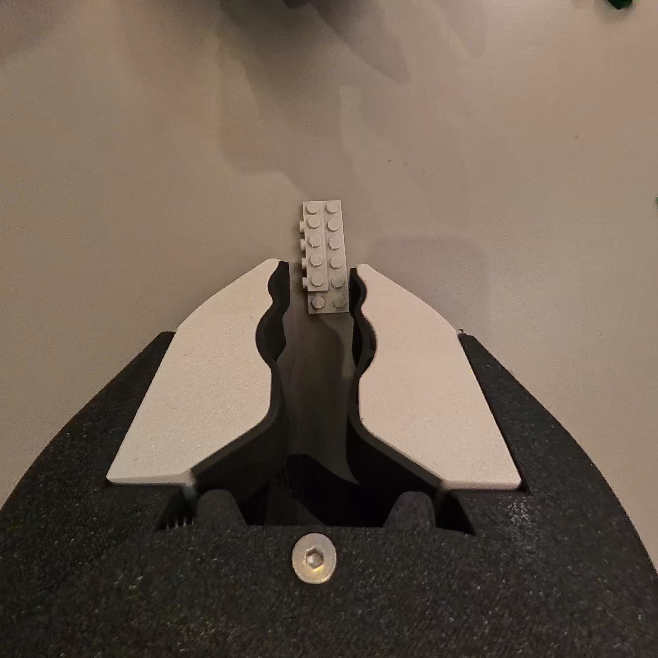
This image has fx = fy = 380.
Work out how far pixel (398, 478) is from the camera's viewpoint. Give it in centimetres. Reply in plain English.
Depth: 7.0 centimeters.
Identify whichever of pixel (146, 342) and pixel (169, 499) lies farther from the camera. Reply in plain English.
That would be pixel (146, 342).
is pixel (14, 79) closer than 9.2 centimeters to the camera
Write 1 for yes and 0 for no.
0
Say the depth of pixel (601, 548). Give it in centimetres. Reply in plain English.
Roughly 5.9 centimeters from the viewpoint.
What's the distance from my viewpoint to pixel (167, 386) (centimetres)? Reply in plain English.
Approximately 7.9 centimeters.
What's the depth to pixel (361, 442) (centimetres)? Reply in plain English.
It's roughly 7.2 centimeters from the lens.
How far is pixel (361, 442) from pixel (601, 548) (centimetres)? Reply in plain English.
They're about 3.7 centimeters apart.
Measure the straight-line distance from pixel (169, 499) to pixel (14, 79). Give it in centimetres. Reply in plain English.
Around 20.8 centimeters.
